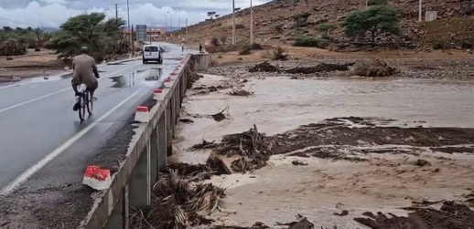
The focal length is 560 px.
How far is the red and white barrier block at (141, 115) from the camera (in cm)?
915.6
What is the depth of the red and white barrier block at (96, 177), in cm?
518.8
